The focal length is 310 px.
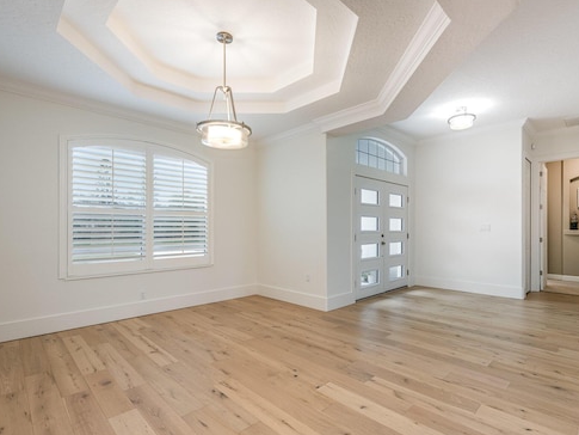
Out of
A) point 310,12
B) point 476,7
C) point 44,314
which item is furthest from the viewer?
point 44,314

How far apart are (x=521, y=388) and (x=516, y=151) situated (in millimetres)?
4067

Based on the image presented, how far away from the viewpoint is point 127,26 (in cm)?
282

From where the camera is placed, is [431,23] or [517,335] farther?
[517,335]

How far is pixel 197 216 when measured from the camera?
16.1 ft

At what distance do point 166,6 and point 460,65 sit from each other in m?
2.64

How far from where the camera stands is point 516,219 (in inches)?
188

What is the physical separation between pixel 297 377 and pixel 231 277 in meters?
3.02

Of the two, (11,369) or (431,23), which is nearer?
(431,23)

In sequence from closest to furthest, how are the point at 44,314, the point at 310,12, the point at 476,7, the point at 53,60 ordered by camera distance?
the point at 476,7
the point at 310,12
the point at 53,60
the point at 44,314

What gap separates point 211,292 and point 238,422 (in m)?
3.23

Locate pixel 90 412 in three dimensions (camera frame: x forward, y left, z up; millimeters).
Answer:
(2039, 1272, -1257)

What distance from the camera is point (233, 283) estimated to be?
17.3 feet

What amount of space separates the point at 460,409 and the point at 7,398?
3.08 metres

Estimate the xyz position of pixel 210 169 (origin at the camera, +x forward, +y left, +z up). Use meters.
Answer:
(5.05, 1.25, 0.77)

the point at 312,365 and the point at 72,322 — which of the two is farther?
the point at 72,322

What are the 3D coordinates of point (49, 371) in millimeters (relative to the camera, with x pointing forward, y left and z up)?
(2656, 1973, -1274)

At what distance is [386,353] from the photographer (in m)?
2.83

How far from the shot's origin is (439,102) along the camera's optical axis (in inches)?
162

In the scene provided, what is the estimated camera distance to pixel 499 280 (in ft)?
16.2

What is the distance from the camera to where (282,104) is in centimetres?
416

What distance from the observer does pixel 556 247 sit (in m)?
6.80

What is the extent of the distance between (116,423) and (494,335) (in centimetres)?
355
